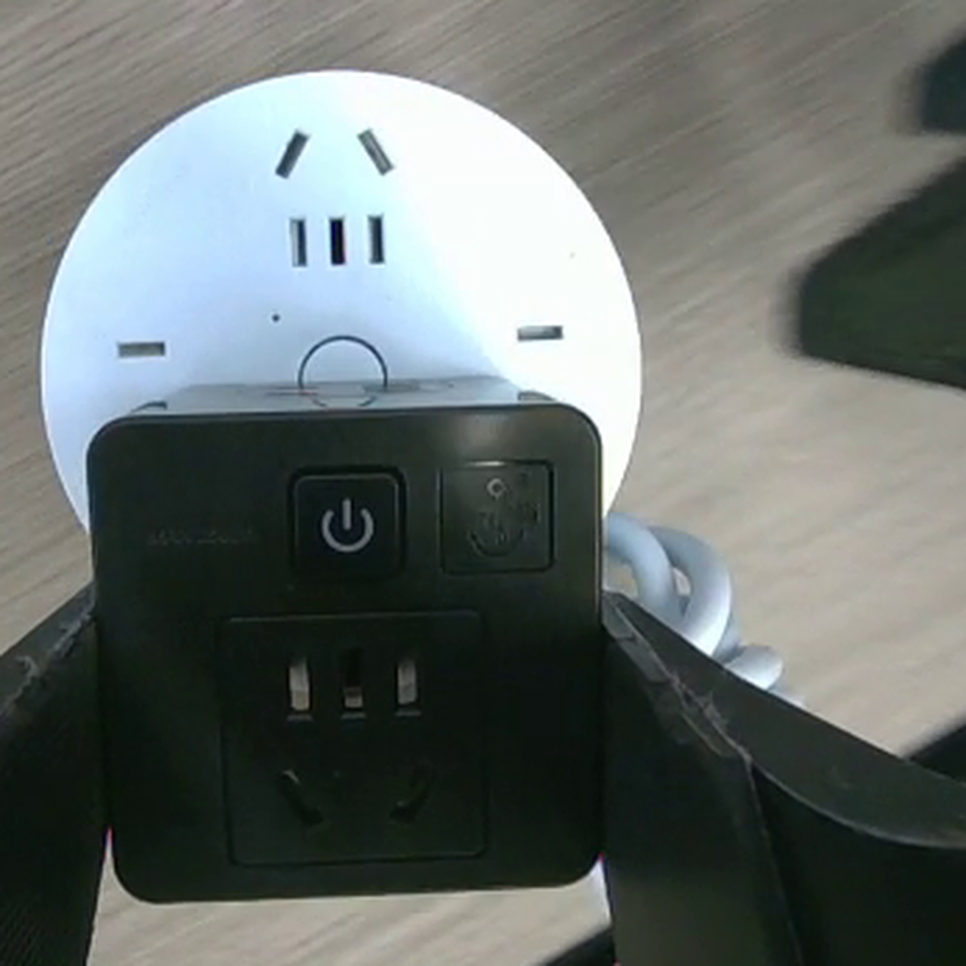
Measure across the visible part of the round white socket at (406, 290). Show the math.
Real span ≈ 9.5 cm
Edges: (50, 302), (626, 284)
Span in pixels = √((626 − 50)² + (302 − 284)²) = 576 px
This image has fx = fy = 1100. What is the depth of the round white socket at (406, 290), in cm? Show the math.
Depth = focal length × real span ÷ span in pixels = 1100 × 9.5 ÷ 576 = 18.1 cm
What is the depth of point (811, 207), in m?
0.270
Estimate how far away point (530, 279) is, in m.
0.182
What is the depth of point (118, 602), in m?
0.124
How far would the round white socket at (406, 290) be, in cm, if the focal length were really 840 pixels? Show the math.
Depth = focal length × real span ÷ span in pixels = 840 × 9.5 ÷ 576 = 13.9 cm
